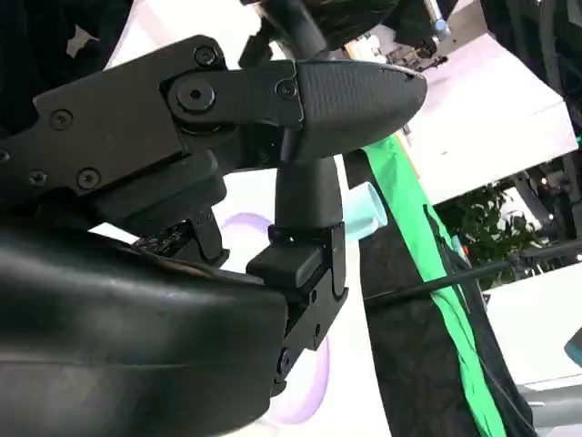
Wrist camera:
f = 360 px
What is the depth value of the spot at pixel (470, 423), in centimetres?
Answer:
68.8
